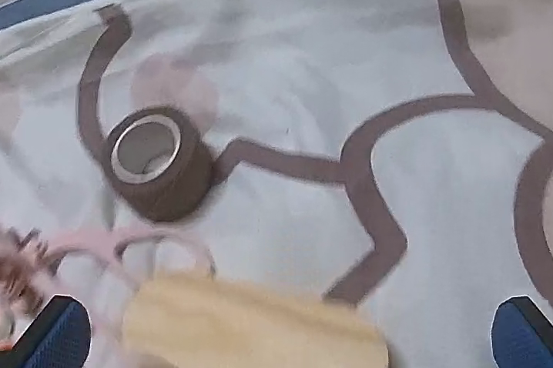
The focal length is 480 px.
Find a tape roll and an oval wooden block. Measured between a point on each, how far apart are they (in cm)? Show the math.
Tape roll: at (159, 161), depth ~ 17.7 cm
Oval wooden block: at (253, 349), depth ~ 13.3 cm
Gap in the image plane ~ 6.8 cm
Depth gap = 17.7 - 13.3 = 4.4 cm
Straight-line distance = sqrt(gap in the image plane**2 + depth gap**2) = sqrt(6.8**2 + 4.4**2) = 8.1 cm
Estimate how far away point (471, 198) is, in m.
0.165
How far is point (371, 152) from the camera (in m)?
0.184
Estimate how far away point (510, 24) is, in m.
0.210
